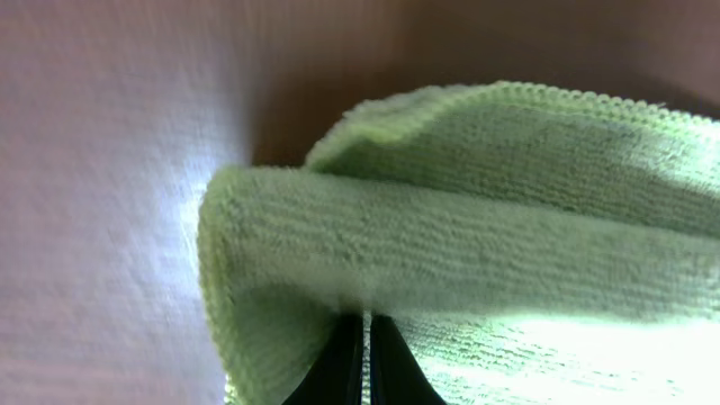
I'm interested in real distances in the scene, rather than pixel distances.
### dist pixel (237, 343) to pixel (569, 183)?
Approx. 8 cm.

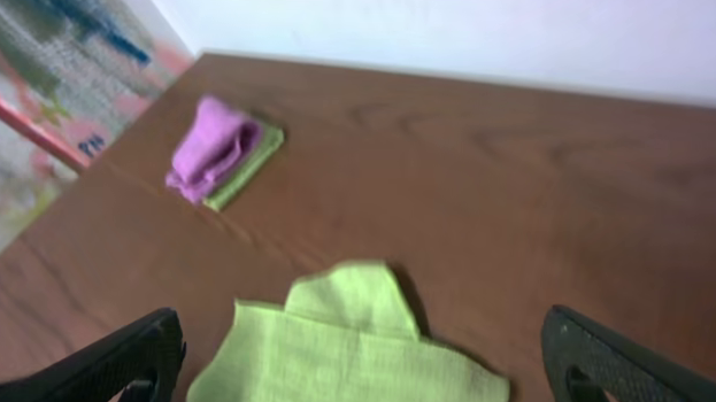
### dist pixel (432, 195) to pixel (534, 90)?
Approx. 20 cm.

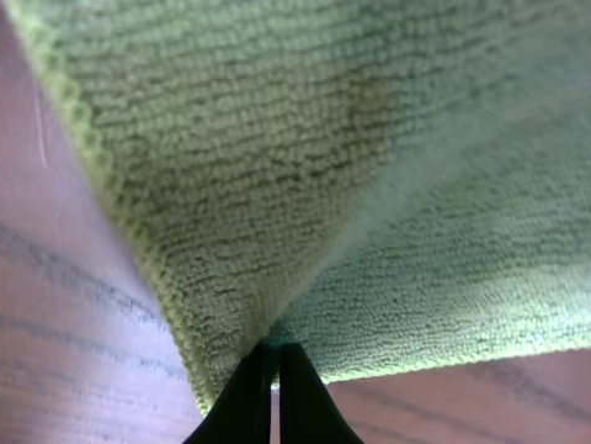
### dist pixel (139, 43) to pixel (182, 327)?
Approx. 6 cm.

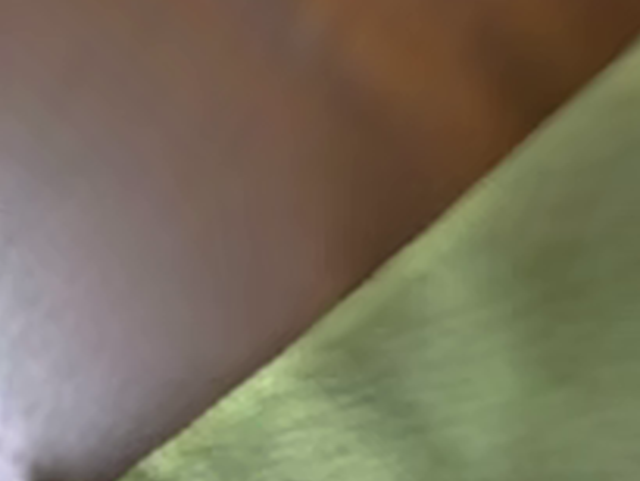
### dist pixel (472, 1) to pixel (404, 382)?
Approx. 6 cm.

